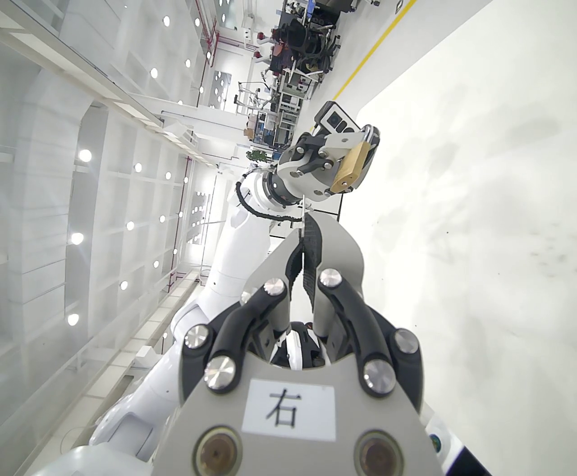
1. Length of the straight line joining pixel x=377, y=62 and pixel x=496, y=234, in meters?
~2.673 m
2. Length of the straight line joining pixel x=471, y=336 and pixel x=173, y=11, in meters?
~6.058 m
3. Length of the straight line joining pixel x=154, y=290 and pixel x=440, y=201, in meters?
~6.329 m
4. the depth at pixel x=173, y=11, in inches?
~147.3 in
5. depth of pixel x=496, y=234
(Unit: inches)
~9.4 in
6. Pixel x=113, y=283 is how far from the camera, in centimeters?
~380.6 cm
